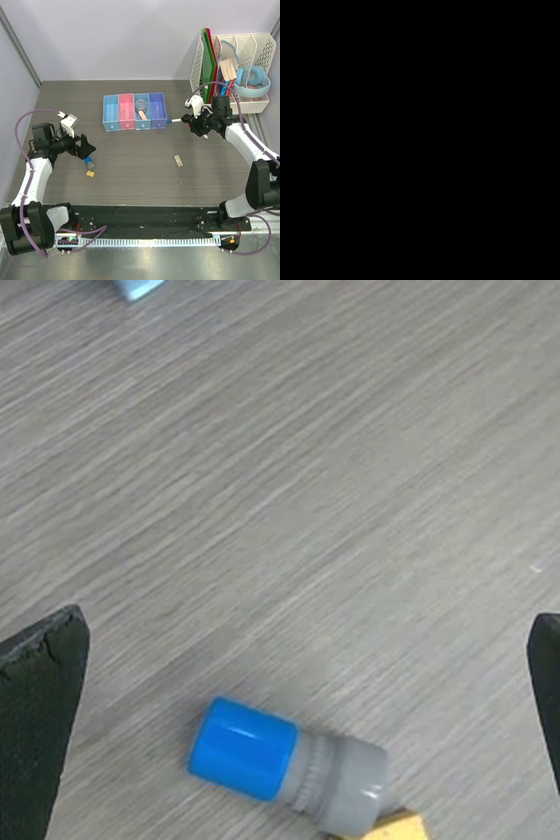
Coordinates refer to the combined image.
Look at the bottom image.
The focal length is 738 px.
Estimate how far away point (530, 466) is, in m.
0.314
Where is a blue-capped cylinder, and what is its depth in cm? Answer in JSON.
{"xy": [287, 762], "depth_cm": 24.0}
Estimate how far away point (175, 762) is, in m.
0.259
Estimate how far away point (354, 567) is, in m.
0.288
